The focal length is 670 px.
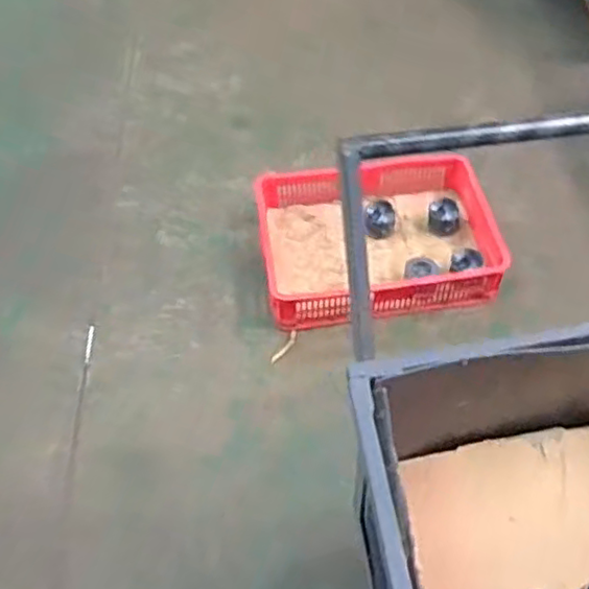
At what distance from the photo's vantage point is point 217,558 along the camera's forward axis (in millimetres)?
1437

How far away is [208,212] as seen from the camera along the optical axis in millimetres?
1986

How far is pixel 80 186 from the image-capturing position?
6.582 feet

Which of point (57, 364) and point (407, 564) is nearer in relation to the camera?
point (407, 564)

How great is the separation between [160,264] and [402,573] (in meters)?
1.26

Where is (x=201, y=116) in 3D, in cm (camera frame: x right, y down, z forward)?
(-30.3, -60.6, 224.3)

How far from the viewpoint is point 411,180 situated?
1.86 metres

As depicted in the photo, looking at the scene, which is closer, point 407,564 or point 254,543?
point 407,564

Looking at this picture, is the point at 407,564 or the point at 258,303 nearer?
the point at 407,564

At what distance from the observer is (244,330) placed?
1.72m

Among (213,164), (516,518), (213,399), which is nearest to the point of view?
(516,518)

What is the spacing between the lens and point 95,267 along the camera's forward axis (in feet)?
6.11

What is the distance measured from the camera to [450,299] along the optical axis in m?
1.69

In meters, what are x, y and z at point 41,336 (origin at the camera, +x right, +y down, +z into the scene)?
(-0.608, 0.090, 1.762)

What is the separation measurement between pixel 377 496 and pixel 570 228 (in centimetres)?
130.4

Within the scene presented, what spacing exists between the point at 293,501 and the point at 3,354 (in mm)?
804

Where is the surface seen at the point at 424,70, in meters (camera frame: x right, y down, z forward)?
(0.482, -0.832, 2.351)

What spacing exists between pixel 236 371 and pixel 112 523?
15.74 inches

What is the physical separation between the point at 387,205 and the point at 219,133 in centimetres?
68.0

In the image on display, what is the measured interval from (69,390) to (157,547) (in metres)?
0.44

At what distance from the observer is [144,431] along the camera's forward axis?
1.61 meters

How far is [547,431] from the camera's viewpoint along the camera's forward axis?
1.15 metres

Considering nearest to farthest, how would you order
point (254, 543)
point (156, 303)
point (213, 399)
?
point (254, 543) → point (213, 399) → point (156, 303)
